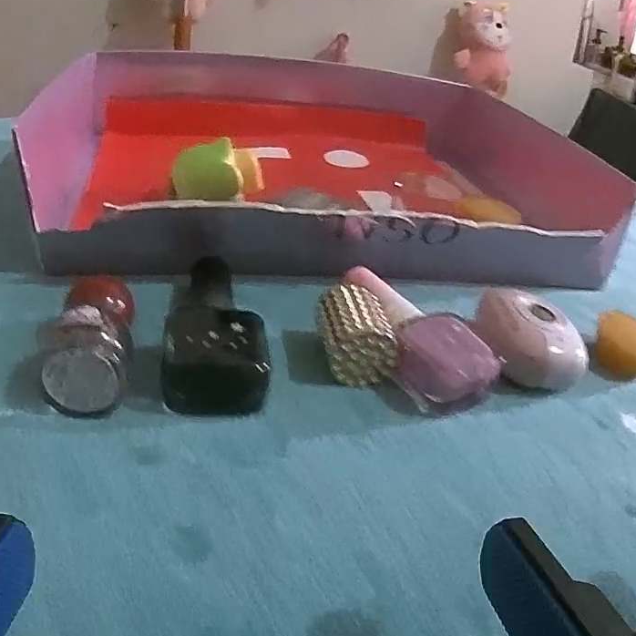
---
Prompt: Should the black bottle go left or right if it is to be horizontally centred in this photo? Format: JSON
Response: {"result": "right"}

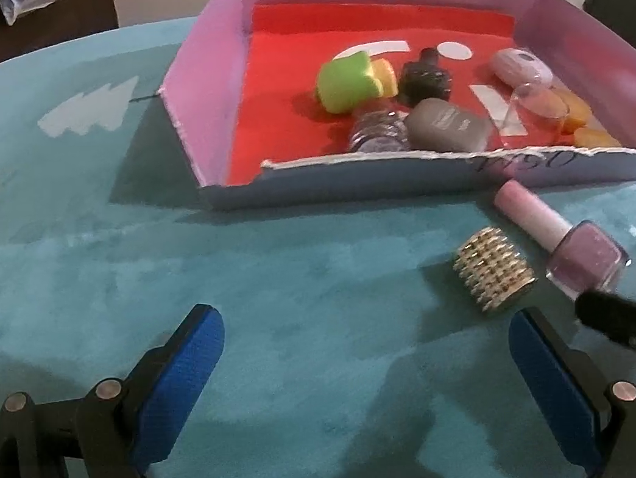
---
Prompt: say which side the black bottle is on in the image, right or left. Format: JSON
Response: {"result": "right"}

